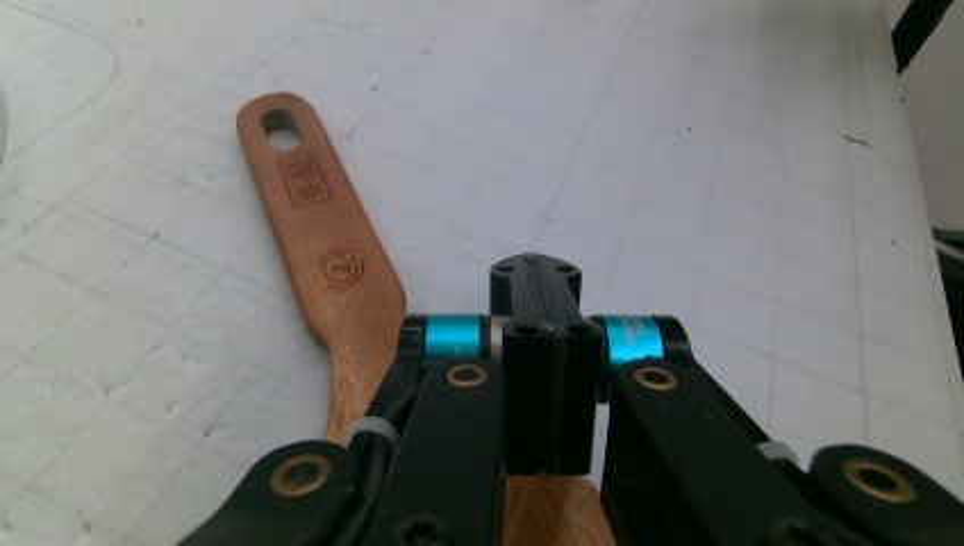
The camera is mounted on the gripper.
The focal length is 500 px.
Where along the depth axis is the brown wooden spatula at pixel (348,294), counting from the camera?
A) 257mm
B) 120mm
B
